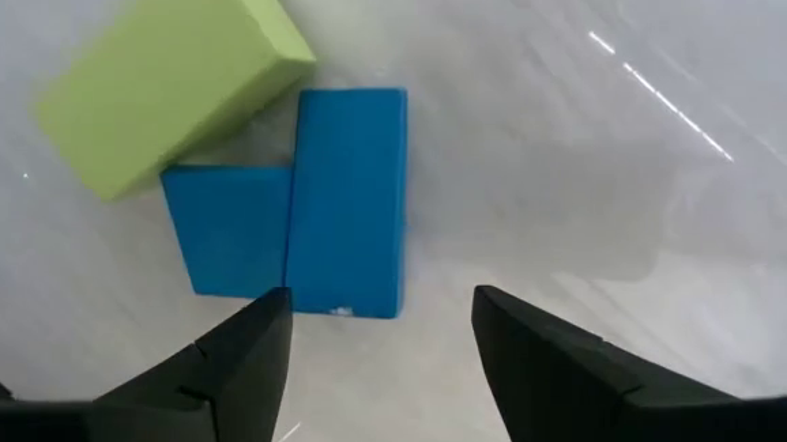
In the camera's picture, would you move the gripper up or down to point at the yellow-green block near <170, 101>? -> up
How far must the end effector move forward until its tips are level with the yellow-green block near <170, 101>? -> 0.8 cm
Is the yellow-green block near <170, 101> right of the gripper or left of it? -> left
